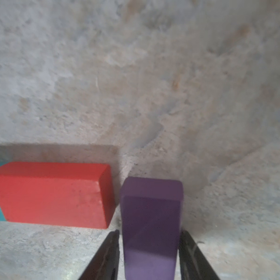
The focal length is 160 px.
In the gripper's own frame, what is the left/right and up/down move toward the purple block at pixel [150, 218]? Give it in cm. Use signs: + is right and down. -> (+0.0, -2.6)
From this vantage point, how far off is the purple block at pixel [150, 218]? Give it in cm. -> 7.5
